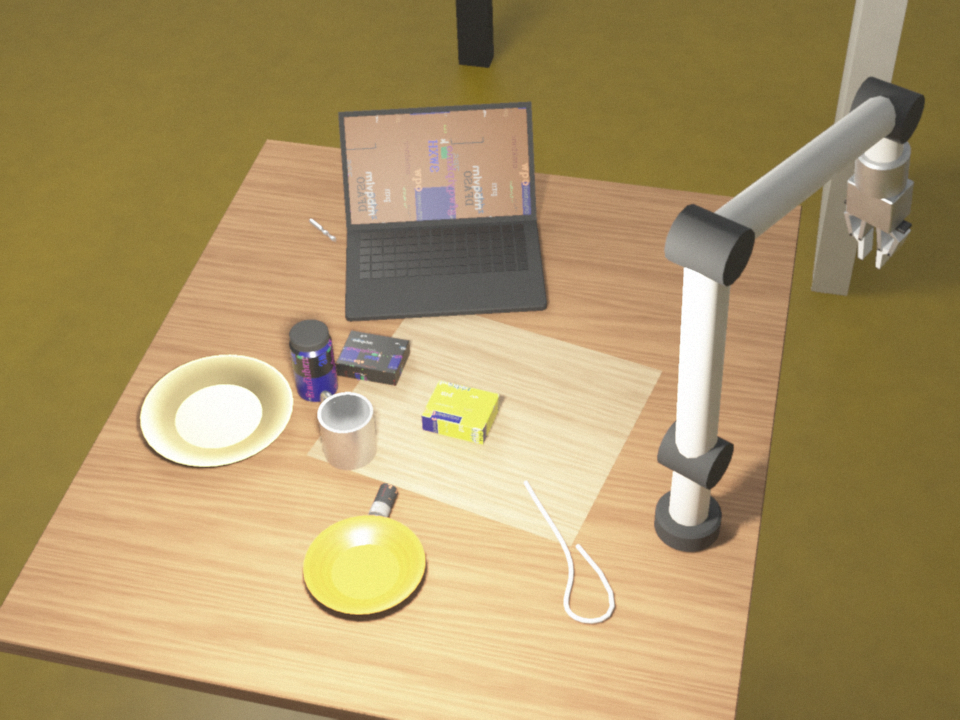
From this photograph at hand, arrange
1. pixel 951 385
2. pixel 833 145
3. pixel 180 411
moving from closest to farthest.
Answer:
pixel 833 145 < pixel 180 411 < pixel 951 385

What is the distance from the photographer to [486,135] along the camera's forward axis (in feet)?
7.53

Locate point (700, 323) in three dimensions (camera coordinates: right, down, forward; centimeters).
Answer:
(24.2, -4.0, 157.2)

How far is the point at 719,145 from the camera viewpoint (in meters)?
4.01

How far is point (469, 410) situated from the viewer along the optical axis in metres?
2.00

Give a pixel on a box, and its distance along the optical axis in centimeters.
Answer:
[460, 412], 199.9 centimeters

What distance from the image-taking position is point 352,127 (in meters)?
2.29

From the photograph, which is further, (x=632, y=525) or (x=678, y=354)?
(x=678, y=354)

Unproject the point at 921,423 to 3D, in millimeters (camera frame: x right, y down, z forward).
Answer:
(1001, 144, 3251)

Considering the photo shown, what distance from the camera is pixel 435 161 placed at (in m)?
2.30

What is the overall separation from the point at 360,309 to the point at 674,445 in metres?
0.62

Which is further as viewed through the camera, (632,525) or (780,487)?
(780,487)

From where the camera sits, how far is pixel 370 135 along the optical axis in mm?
2290

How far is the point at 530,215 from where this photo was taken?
2319 mm

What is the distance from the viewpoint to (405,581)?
1822 millimetres

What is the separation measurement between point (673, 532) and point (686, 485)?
0.08 m

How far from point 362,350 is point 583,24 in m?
2.63

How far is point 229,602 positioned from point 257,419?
0.31 meters
